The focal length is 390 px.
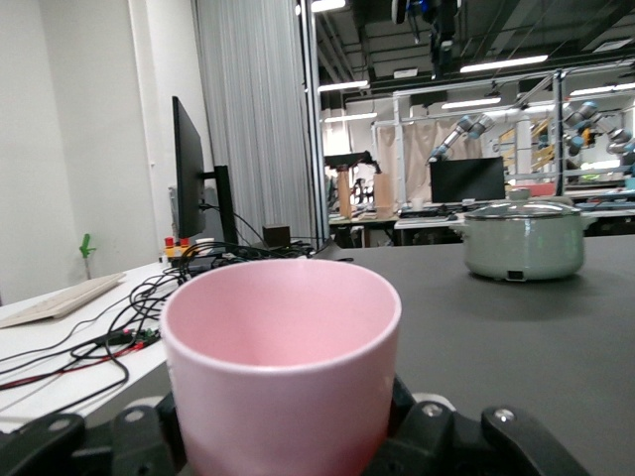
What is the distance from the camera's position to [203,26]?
107.42 inches

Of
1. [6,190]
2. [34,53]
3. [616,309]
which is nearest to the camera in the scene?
[616,309]

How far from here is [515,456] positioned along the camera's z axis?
0.093m

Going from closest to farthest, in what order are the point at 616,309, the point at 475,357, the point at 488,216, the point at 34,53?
the point at 475,357 → the point at 616,309 → the point at 488,216 → the point at 34,53

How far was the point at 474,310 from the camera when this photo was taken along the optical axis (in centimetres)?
64.4

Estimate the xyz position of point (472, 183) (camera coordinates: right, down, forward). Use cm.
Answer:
(115.0, -43.9, 289.9)

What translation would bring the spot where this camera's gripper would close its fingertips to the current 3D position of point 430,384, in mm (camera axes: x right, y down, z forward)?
(129, 92, 251)

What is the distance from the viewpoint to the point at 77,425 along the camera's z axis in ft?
0.336

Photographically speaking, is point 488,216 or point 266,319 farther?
point 488,216

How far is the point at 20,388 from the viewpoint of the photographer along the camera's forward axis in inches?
19.63

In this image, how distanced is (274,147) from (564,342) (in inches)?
95.65

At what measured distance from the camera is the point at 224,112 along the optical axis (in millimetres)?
2765

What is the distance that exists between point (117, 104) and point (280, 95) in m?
1.026

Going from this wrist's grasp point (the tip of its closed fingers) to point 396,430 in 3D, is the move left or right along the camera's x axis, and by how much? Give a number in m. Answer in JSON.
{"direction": "right", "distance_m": 0.035}

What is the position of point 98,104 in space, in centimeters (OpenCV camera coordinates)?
(-137.6, -85.2, 236.1)

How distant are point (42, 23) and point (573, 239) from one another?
10.017 ft

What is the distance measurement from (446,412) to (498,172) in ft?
10.286

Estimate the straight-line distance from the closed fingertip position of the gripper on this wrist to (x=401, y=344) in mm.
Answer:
393

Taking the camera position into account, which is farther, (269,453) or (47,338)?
(47,338)

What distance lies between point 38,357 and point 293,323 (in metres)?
0.650

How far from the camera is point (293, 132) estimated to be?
264.8 centimetres

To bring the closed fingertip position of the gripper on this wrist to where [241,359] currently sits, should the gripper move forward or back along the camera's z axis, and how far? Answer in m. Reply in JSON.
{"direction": "back", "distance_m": 0.019}

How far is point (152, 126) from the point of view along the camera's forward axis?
7.594 feet

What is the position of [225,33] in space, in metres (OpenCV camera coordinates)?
(-0.671, -1.474, 2.693)

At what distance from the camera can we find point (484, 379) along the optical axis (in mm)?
416

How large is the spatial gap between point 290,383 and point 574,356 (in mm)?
490

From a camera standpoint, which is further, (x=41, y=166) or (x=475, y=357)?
(x=41, y=166)
